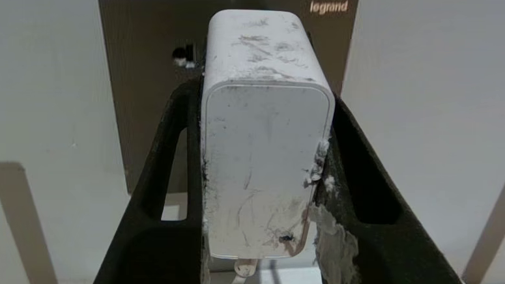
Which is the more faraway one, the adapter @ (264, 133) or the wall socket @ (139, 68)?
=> wall socket
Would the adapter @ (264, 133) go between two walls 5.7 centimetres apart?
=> Yes
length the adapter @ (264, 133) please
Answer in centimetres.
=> 7.7
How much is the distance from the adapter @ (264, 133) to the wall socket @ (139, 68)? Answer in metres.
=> 0.067
